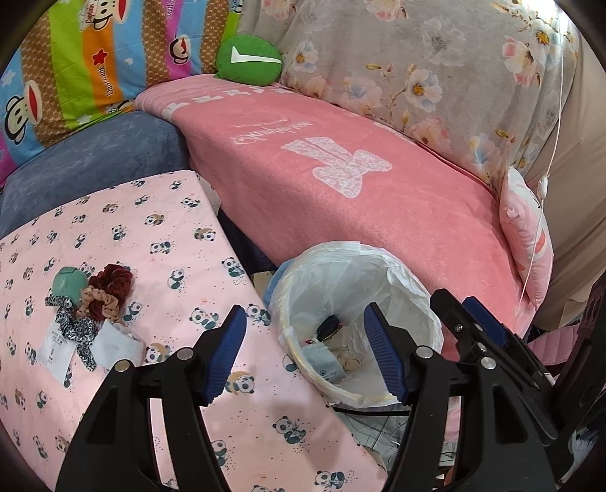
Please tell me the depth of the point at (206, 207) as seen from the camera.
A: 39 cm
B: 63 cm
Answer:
A
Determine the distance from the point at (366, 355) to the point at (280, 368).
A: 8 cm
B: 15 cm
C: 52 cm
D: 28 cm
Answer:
D
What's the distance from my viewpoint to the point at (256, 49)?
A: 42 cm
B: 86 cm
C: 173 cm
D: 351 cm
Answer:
B
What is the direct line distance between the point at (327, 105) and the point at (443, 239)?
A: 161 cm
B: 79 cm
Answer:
B
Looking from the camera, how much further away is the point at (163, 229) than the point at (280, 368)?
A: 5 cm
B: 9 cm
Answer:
B
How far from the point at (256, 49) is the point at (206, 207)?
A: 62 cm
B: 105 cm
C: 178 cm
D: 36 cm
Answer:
B
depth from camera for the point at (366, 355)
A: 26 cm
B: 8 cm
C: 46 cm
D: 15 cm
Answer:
C
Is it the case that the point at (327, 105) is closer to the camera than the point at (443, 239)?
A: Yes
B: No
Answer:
B
